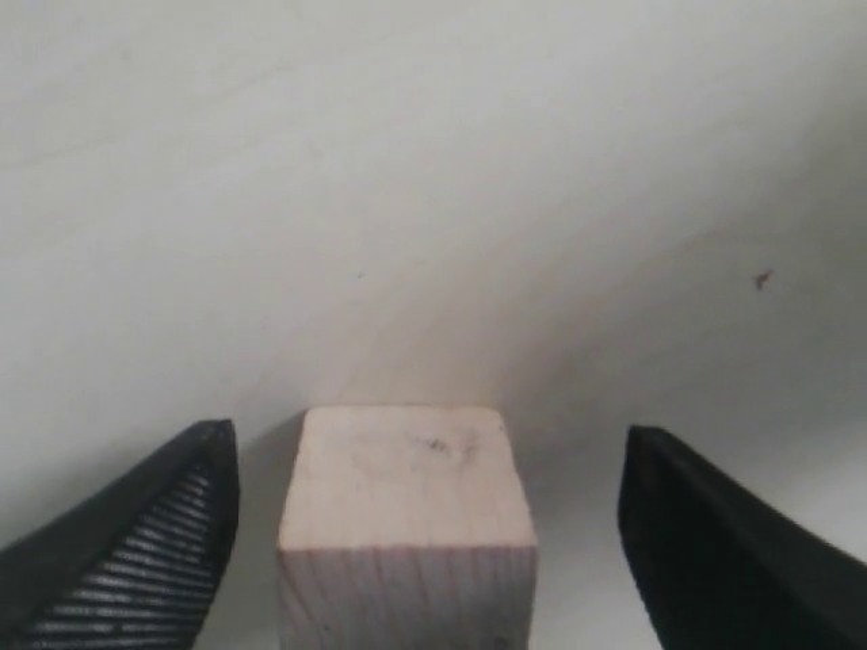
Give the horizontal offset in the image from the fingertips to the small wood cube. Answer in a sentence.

Measured sideways from the fingers, the position of the small wood cube is 0.2 inches to the left.

